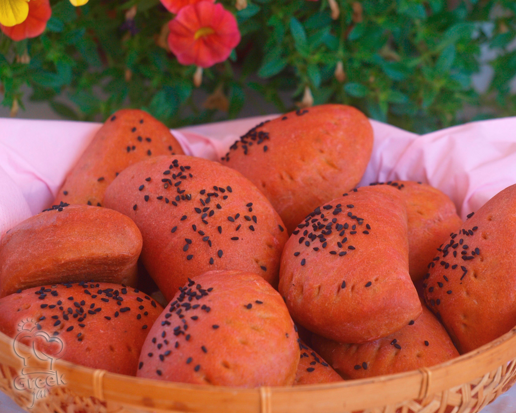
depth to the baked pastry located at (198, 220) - 353 mm
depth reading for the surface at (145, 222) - 359 mm
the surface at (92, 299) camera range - 330 mm
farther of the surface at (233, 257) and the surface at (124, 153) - the surface at (124, 153)
